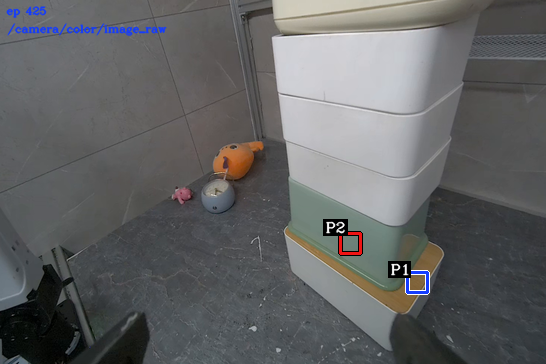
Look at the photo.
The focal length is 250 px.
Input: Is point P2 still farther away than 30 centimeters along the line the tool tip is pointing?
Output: no
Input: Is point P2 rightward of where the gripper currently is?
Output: yes
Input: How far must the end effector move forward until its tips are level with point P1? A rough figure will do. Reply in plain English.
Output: Along the gripper's pointing direction, point P1 lies ahead of the fingertips by 18 centimeters.
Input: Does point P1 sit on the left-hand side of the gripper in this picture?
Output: no
